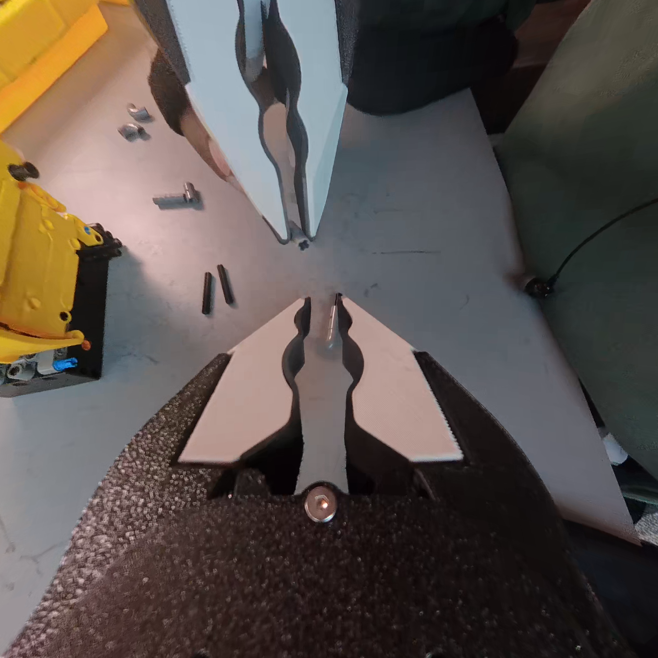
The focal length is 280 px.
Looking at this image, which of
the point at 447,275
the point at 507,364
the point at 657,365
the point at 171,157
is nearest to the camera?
the point at 657,365

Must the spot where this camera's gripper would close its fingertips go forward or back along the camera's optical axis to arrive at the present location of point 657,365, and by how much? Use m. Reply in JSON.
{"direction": "back", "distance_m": 0.024}

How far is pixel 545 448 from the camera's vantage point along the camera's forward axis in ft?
0.516

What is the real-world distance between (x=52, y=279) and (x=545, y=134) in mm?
309

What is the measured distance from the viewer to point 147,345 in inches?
7.23

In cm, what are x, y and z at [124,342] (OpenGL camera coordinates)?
(-13.7, -0.9, -18.4)

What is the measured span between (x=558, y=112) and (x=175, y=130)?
0.227 meters

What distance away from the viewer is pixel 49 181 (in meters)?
0.231

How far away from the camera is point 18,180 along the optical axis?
0.132m

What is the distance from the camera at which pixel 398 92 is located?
9.20 inches

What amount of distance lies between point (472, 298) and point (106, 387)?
0.246 m

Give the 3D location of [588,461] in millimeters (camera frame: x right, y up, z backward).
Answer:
(145, -74, -154)

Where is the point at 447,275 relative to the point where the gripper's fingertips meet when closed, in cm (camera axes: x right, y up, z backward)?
(8.3, 2.4, -4.2)

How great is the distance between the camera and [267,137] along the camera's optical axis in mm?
241

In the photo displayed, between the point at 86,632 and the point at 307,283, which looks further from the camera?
the point at 307,283

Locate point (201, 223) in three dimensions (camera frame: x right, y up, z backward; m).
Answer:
(-0.099, 0.082, -0.214)

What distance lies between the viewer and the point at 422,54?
0.771ft

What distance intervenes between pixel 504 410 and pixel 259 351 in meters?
0.151

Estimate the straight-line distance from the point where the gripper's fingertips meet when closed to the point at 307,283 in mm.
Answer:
49

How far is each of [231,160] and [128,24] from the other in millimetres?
361

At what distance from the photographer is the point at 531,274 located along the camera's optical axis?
185 mm

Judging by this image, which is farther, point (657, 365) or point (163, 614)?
point (657, 365)

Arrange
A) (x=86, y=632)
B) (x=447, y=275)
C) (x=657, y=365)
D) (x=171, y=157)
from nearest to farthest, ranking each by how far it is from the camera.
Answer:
(x=86, y=632), (x=657, y=365), (x=447, y=275), (x=171, y=157)

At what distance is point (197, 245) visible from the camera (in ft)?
0.681

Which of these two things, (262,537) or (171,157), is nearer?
(262,537)

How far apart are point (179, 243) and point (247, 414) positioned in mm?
185

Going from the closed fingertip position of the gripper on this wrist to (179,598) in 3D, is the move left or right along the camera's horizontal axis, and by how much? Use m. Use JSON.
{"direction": "left", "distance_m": 0.022}
